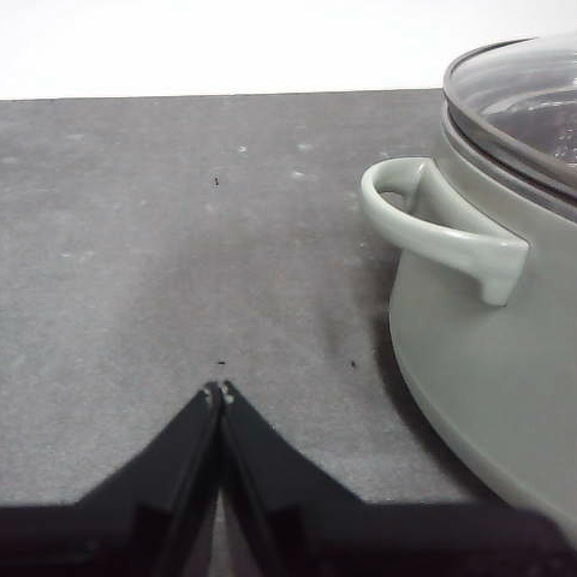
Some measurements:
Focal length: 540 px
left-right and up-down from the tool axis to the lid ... 0.163 metres to the right, 0.052 metres up
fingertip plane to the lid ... 0.177 metres
